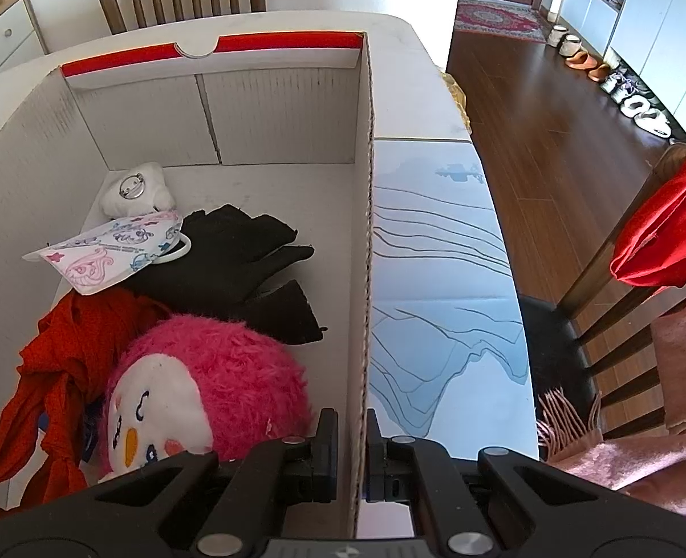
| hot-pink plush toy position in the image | (214, 388) |
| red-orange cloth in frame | Yes. |
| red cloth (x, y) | (681, 234) |
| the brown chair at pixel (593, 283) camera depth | 54 cm. |
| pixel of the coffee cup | Not visible. |
